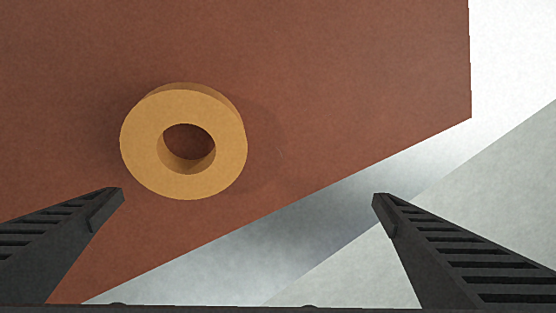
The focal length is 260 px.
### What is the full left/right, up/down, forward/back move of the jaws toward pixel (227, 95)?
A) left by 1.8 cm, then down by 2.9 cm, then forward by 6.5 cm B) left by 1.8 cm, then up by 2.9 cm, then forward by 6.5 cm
B)

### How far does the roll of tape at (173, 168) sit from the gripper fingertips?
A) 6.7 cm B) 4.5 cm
A)

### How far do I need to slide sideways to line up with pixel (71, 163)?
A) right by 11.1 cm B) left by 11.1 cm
B)

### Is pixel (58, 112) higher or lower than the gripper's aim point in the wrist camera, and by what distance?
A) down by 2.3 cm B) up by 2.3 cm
B)

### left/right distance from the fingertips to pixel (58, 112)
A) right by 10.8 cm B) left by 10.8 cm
B)

